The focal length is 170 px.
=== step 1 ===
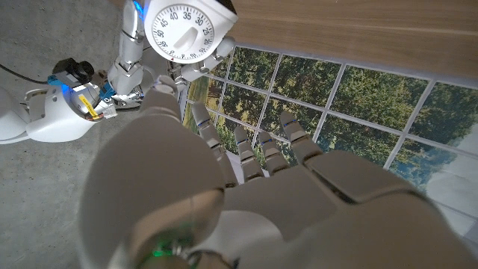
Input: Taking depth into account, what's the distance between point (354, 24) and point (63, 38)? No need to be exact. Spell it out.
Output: Nine hundred eighty-four millimetres.
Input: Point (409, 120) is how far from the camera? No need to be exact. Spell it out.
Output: Four hundred forty-four millimetres.
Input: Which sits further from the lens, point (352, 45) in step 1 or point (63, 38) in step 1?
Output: Point (63, 38) in step 1.
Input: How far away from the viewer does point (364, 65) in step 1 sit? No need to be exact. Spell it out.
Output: Four hundred seventy-four millimetres.
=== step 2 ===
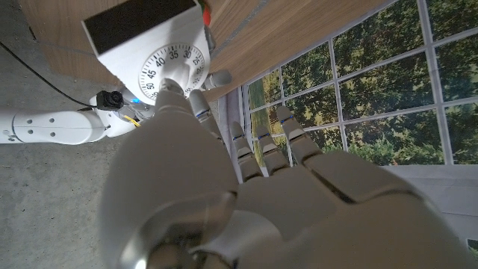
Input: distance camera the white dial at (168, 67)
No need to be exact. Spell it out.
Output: One hundred forty-seven millimetres.
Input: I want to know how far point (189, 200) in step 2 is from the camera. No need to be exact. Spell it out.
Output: Fifty millimetres.
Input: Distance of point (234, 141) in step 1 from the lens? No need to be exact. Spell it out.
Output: Seven hundred six millimetres.
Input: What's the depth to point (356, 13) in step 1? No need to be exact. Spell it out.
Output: Three hundred nine millimetres.
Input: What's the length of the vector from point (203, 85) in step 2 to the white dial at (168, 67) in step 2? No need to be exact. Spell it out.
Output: Fifty-eight millimetres.
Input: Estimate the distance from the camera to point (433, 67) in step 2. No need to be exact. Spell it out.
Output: Three hundred eighty-nine millimetres.
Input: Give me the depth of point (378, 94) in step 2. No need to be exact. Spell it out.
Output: Four hundred sixty-three millimetres.
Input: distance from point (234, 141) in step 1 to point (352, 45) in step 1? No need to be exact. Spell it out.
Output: Four hundred seventy-three millimetres.
